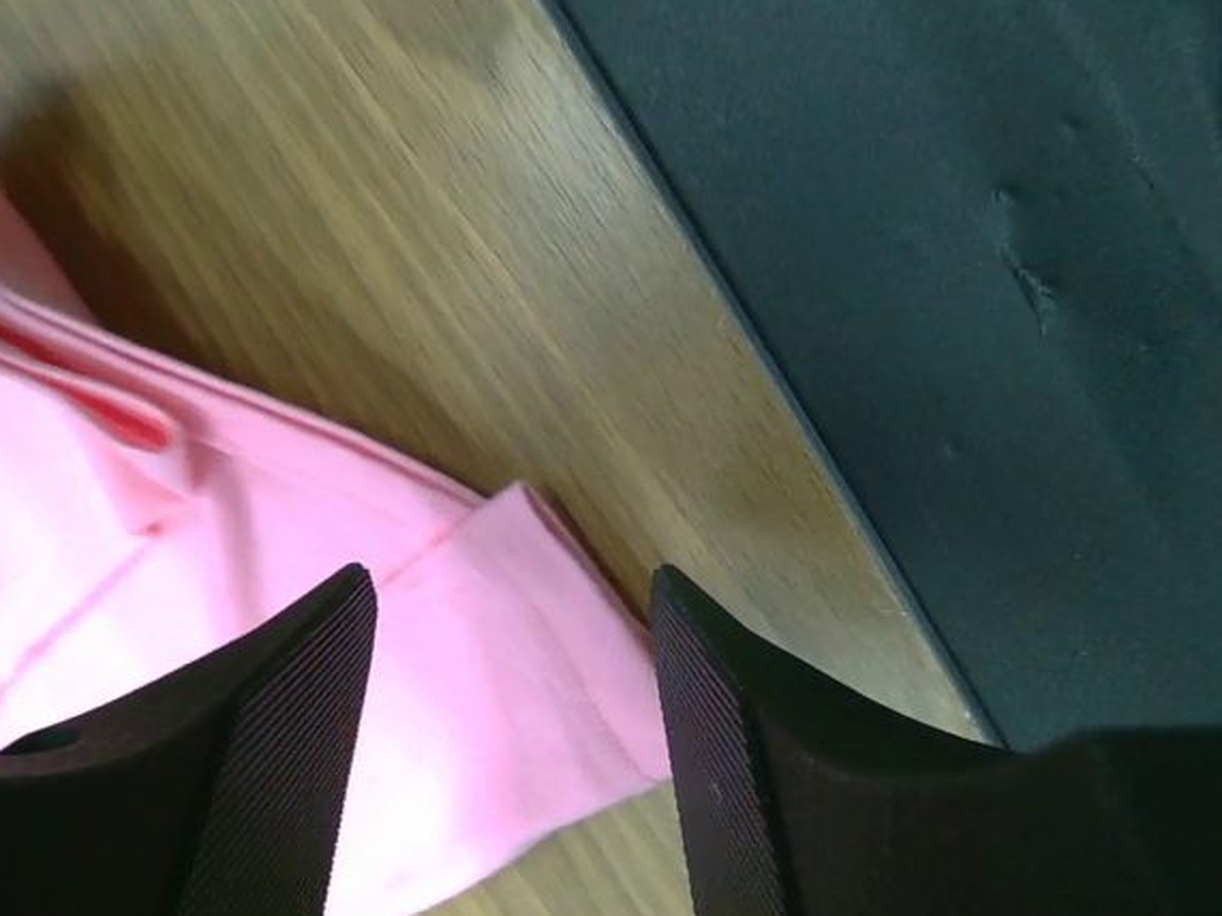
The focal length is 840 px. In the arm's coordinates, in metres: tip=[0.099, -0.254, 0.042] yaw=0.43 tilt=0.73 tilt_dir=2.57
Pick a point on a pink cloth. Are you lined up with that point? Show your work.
Pink cloth: at (82, 510)
Where the gripper would land if lowered vertically: (583, 514)
Offset right in the image ≈ -0.158 m
Offset up in the image ≈ -0.021 m
Image right, in the arm's axes = (cos(yaw), sin(yaw)) = (cos(0.43), sin(0.43)) = (0.909, 0.417)
Image up, in the arm's axes = (-sin(yaw), cos(yaw)) = (-0.417, 0.909)
Move = offset right · image right + offset up · image up = -0.158 · (0.909, 0.417) + (-0.021) · (-0.417, 0.909) = (-0.135, -0.085) m
Target = tip + move = (0.099, -0.254) + (-0.135, -0.085) = (-0.036, -0.339) m
Distance to move = √((-0.135)² + (-0.085)²) = 0.160 m
Lined up (within 0.02 m)? 0.160 ≥ 0.02, so no
